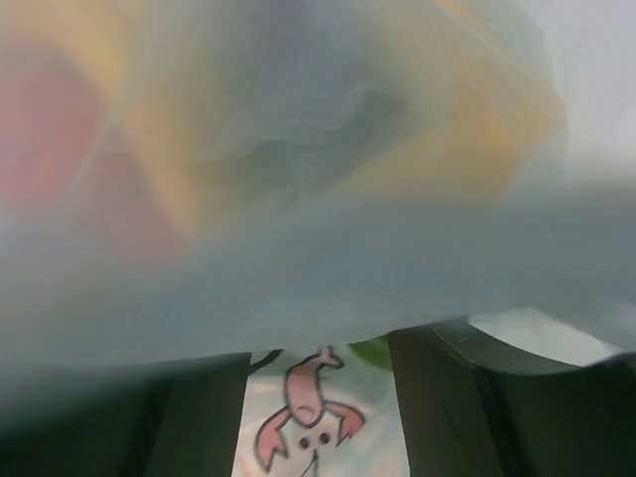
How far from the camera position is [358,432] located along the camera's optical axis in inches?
8.86

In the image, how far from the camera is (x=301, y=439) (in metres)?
0.228

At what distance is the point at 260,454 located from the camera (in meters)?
0.231

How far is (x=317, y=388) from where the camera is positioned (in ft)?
0.734

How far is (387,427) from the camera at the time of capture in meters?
0.223

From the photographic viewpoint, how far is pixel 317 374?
223mm

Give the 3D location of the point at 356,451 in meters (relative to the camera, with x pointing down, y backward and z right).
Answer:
(0.132, -0.227, 0.025)

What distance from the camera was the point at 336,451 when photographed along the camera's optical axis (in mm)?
227

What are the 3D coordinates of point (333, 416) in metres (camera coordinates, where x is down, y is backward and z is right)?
(0.109, -0.225, 0.011)

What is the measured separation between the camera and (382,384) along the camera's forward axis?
0.220 m

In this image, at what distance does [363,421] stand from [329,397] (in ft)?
0.081

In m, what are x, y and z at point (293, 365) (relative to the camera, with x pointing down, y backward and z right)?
(0.078, -0.224, -0.012)

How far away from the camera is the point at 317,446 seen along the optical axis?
228 millimetres
